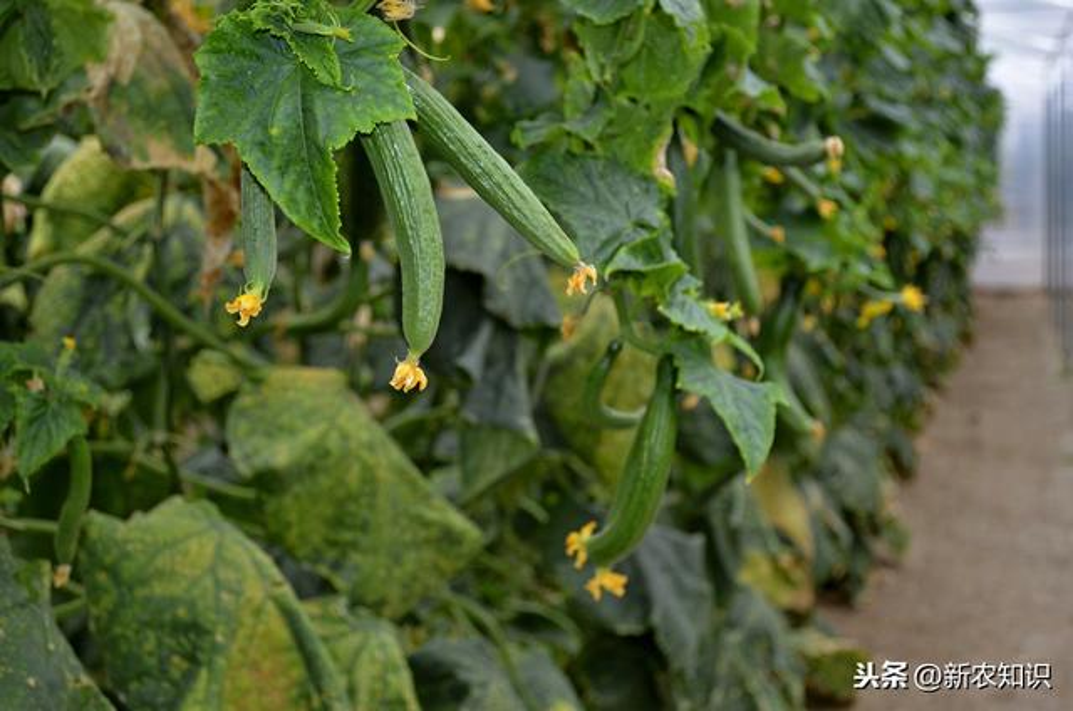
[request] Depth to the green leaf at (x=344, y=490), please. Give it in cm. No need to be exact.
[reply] Around 155 cm.
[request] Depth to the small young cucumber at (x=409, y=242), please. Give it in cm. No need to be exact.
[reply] Around 107 cm.
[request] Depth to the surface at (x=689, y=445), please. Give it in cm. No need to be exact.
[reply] Around 201 cm.
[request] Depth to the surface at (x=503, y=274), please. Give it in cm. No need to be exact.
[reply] Around 156 cm.
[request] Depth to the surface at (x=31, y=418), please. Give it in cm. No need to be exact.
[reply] Around 131 cm.
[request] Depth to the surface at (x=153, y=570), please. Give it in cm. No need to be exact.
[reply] Around 137 cm.
